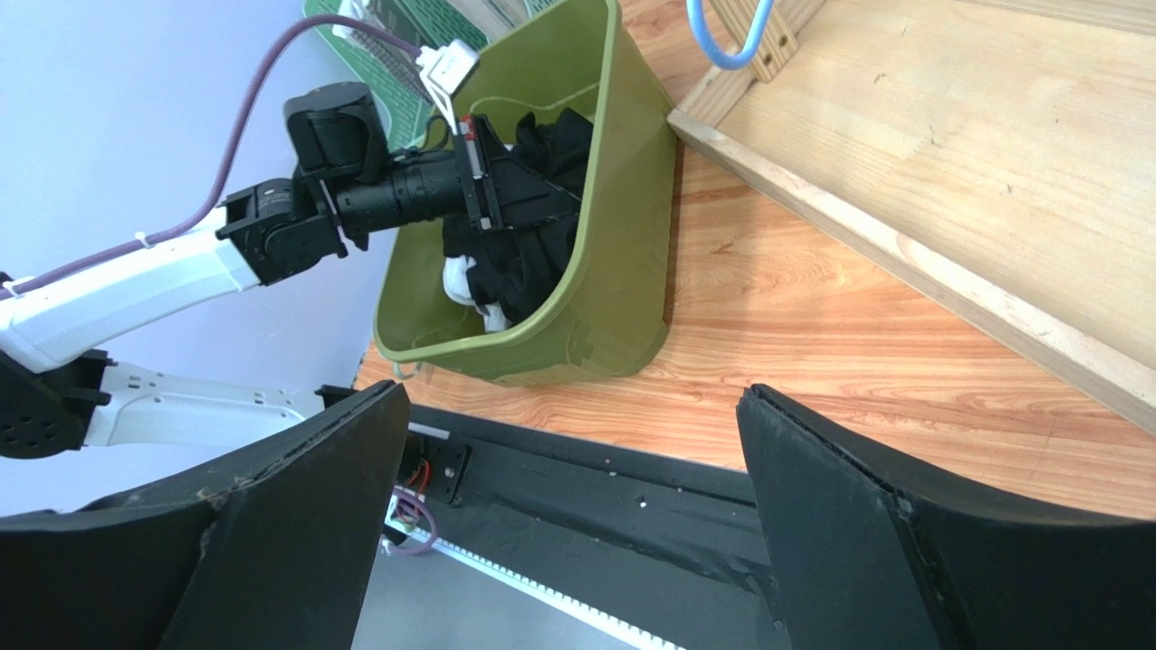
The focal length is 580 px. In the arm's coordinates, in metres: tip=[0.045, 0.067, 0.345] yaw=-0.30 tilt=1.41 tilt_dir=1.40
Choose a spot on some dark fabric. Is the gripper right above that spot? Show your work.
Dark fabric: pixel (524, 255)
Where the gripper would land: (884, 534)
Gap right in the picture ≈ -0.223 m
Gap up in the picture ≈ 0.251 m
Picture right, in the arm's axes = (cos(yaw), sin(yaw)) = (cos(-0.30), sin(-0.30)) = (0.955, -0.296)
Picture up, in the arm's axes = (-sin(yaw), cos(yaw)) = (0.296, 0.955)
Move = gap right × picture right + gap up × picture up = -0.223 × (0.955, -0.296) + 0.251 × (0.296, 0.955) = (-0.139, 0.306) m
Goal = tip + move = (0.045, 0.067) + (-0.139, 0.306) = (-0.094, 0.373) m
Distance to move = √((-0.139)² + 0.306²) = 0.336 m
Lined up (within 0.02 m)? 0.336 ≥ 0.02, so no
